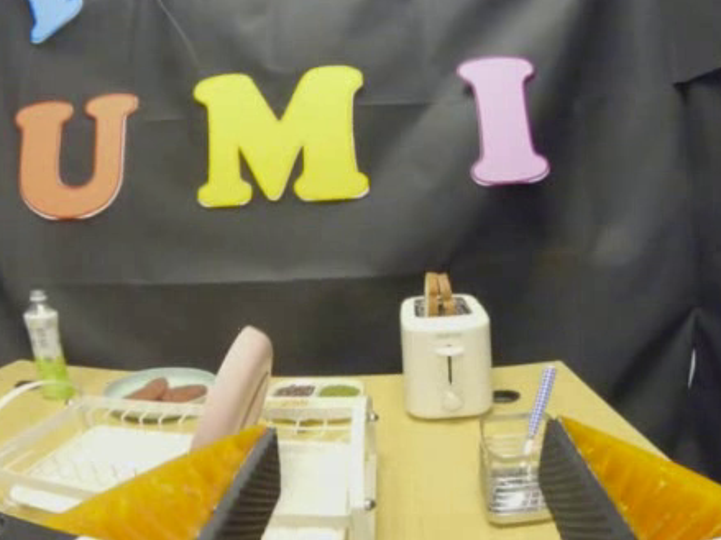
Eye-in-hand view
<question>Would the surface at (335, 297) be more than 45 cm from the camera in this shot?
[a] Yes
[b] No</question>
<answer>a</answer>
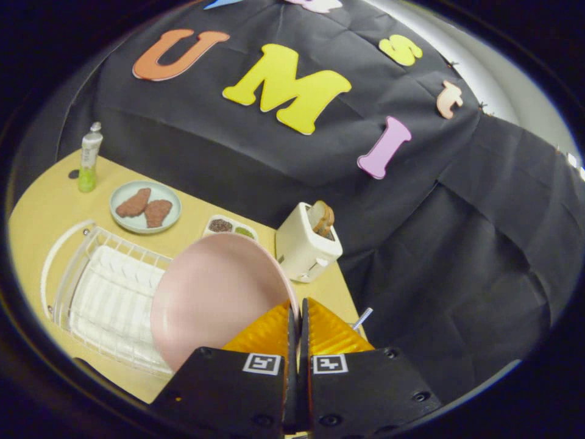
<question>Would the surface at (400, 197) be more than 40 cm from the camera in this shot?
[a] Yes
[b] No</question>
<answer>a</answer>
